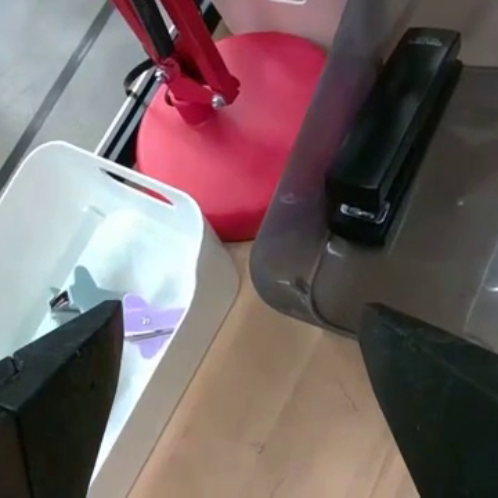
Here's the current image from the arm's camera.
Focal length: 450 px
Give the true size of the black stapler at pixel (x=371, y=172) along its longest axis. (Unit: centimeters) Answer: I'd say 12.1 cm.
